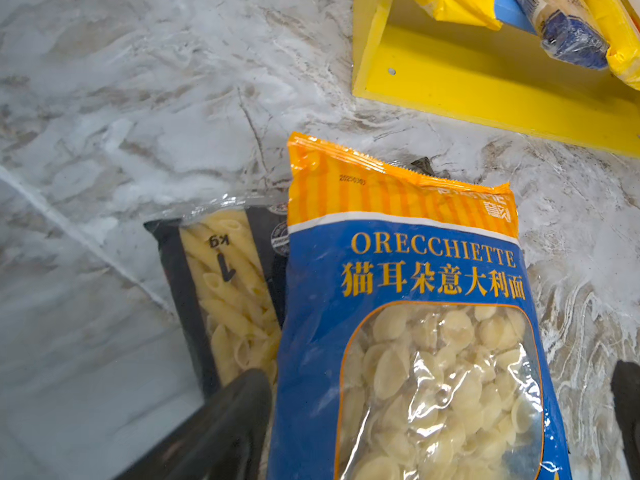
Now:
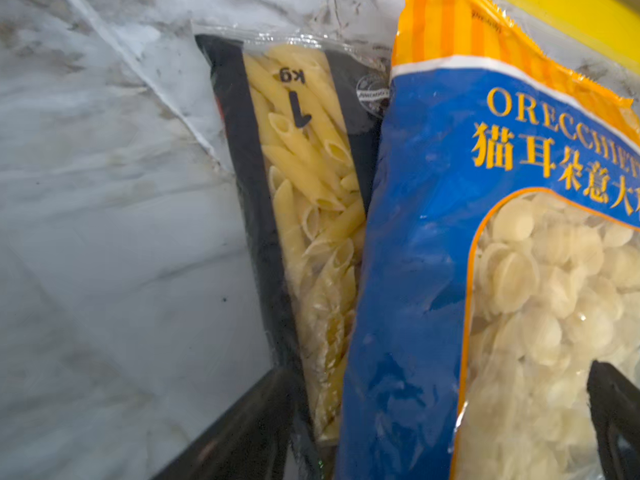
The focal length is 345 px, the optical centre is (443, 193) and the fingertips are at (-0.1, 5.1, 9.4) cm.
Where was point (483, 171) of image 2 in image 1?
[351, 299]
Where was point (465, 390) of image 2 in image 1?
[346, 468]
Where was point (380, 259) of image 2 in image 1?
[283, 380]
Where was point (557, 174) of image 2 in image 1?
[410, 285]
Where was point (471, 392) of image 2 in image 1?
[359, 467]
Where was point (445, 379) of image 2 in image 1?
[325, 466]
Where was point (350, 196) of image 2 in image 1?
[272, 325]
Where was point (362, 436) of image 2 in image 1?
out of view
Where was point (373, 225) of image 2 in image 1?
[281, 352]
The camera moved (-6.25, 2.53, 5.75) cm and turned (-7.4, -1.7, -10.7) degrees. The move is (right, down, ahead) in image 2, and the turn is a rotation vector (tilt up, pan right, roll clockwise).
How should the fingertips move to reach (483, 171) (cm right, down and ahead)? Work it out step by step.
Match in image 1: (351, 299)
Lens distortion: small
Corrected for the turn = (351, 299) rotated by (7.4, 1.7, 10.7) degrees = (351, 234)
Shift in x = 351 - 483 = -132 px
Pixels from centre = 351 - 443 = -92 px
Depth = (focal length * move right - pixels from centre * move ahead) / shift = (345 * (-6.25) - (-92) * 5.75) / (-132) = (-2156.25 - (-529)) / (-132) = -1627.25 / (-132) = 12.3 cm
Right of the camera = (x - centre x) * depth / focal length = (483 - 443) * 12.3 / 345 = 1.4 cm
Down from the camera = (y - centre y) * depth / focal length = (171 - 193) * 12.3 / 345 = -0.8 cm
From the fingertips = (right, down, depth) - fingertips = (1.4, -0.8, 12.3) - (-0.1, 5.1, 9.4) = (1.5, -5.9, 2.9) cm
Between the fingers? no
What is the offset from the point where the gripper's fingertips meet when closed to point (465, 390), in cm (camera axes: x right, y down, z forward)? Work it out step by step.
Match in image 1: (346, 468)
Lens distortion: small
Corrected for the turn = (346, 468) rotated by (7.4, 1.7, 10.7) degrees = (324, 381)
Shift in x = 324 - 465 = -141 px
Pixels from centre = 324 - 443 = -119 px
Depth = (focal length * move right - pixels from centre * move ahead) / shift = (345 * (-6.25) - (-119) * 5.75) / (-141) = (-2156.25 - (-684.25)) / (-141) = -1472 / (-141) = 10.4 cm
Right of the camera: about 0.7 cm
Down from the camera: about 5.5 cm
From the fingertips = (right, down, depth) - fingertips = (0.7, 5.5, 10.4) - (-0.1, 5.1, 9.4) = (0.8, 0.4, 1.0) cm
Between the fingers? maybe
